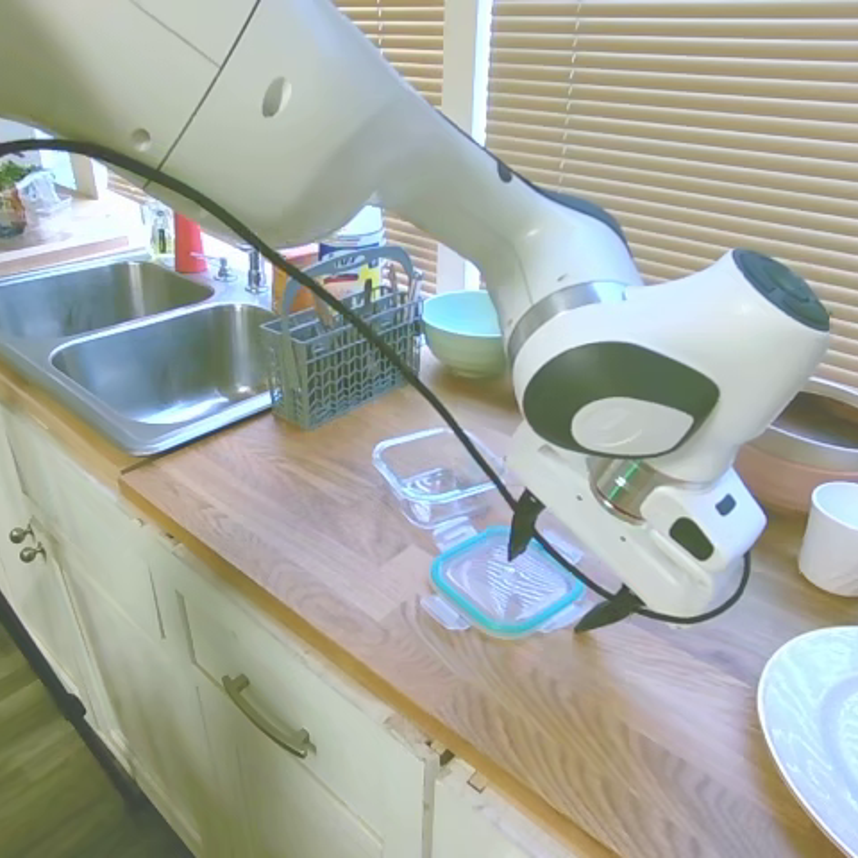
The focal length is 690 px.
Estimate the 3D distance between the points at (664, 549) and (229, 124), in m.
0.402
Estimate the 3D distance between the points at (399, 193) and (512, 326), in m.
0.102
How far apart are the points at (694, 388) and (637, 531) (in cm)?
16.8
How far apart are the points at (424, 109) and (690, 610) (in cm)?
37.5
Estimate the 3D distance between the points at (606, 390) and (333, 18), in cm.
21.6
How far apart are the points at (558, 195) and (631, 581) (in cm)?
28.7
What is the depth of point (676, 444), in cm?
39.8
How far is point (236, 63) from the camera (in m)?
0.237
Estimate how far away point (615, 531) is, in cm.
52.1
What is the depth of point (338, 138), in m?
0.263
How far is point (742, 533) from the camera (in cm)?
45.6
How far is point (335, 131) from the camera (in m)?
0.261
